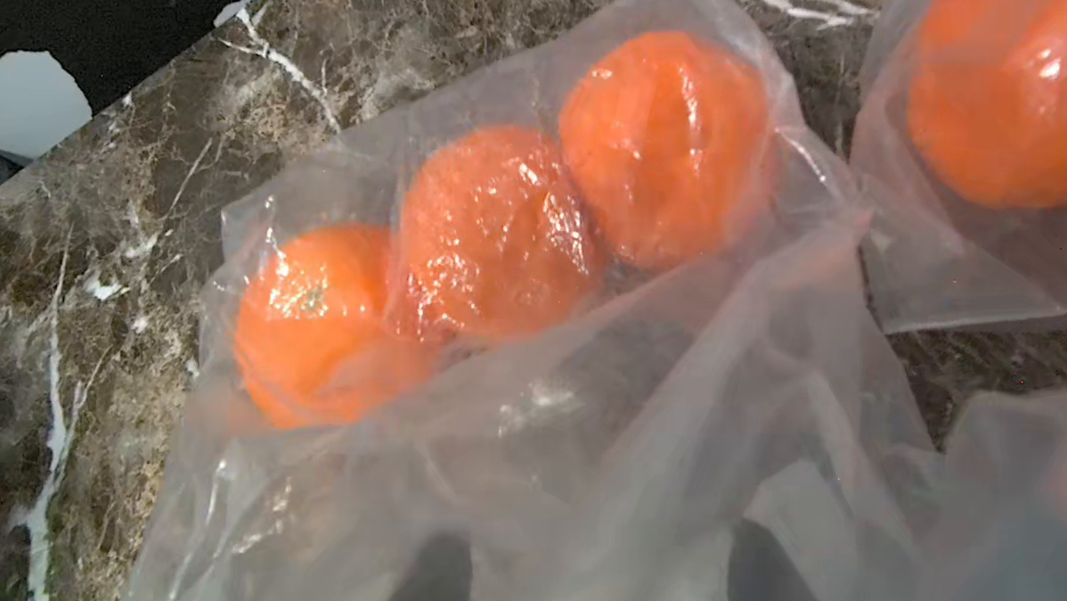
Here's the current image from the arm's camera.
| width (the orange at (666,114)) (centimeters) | 5.9 |
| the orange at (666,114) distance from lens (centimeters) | 17.1 |
